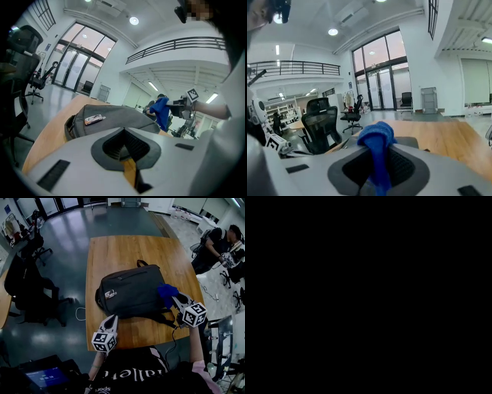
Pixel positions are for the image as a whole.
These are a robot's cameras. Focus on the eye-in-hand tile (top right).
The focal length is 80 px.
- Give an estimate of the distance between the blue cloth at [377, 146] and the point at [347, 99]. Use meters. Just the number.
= 5.49
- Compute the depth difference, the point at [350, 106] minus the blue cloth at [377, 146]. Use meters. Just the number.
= 5.16
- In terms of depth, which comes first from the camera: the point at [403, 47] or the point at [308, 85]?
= point at [403, 47]
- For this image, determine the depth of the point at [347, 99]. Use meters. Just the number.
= 5.35
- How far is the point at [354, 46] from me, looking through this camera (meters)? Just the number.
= 4.85
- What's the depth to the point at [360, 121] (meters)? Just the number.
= 3.16
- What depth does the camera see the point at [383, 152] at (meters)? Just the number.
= 0.08
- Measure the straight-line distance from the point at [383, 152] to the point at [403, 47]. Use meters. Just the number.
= 4.57
